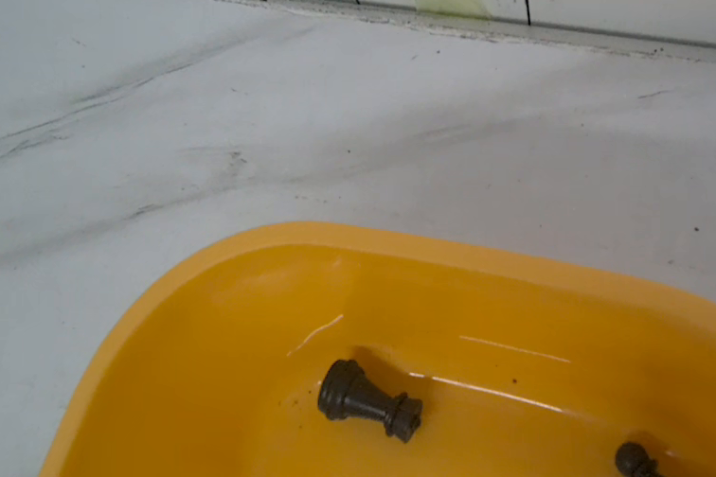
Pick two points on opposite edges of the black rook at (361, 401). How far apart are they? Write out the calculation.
Actual size ≈ 2.9 cm
Edges: (324, 379), (414, 433)
Size in pixels = √((414 − 324)² + (433 − 379)²) = 105 px
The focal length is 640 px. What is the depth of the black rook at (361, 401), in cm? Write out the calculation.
Distance from the camera = focal length × actual size / size in pixels = 640 × 2.9 / 105 = 17.7 cm
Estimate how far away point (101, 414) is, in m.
0.144
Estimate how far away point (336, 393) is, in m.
0.180
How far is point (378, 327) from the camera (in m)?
0.174
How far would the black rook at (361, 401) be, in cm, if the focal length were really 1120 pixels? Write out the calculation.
Distance from the camera = focal length × actual size / size in pixels = 1120 × 2.9 / 105 = 30.9 cm
